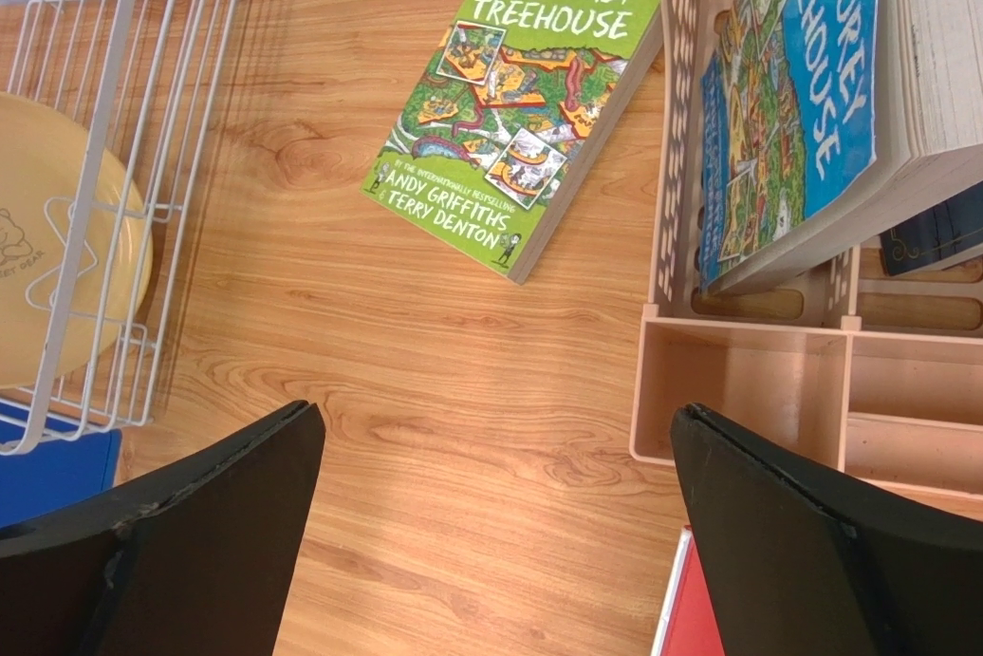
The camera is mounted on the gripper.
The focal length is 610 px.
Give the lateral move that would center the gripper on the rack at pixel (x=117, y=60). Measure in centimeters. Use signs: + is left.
25.4

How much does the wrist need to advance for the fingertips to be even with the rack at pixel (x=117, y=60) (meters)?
0.321

